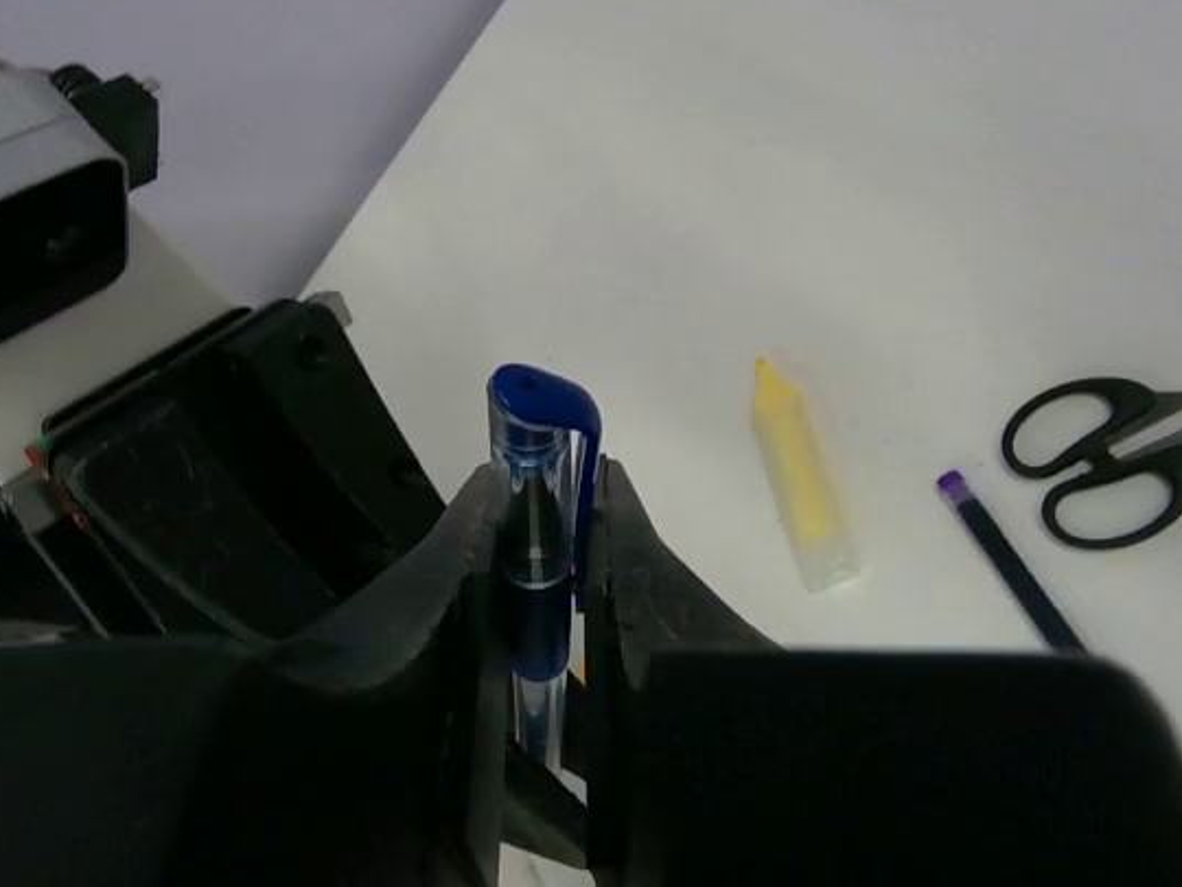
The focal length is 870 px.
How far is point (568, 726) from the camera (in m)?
0.168
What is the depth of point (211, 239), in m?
0.643
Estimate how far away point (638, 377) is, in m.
0.433
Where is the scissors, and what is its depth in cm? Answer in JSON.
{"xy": [1172, 458], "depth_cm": 27.7}
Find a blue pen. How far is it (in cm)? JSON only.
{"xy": [543, 498], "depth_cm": 11.9}
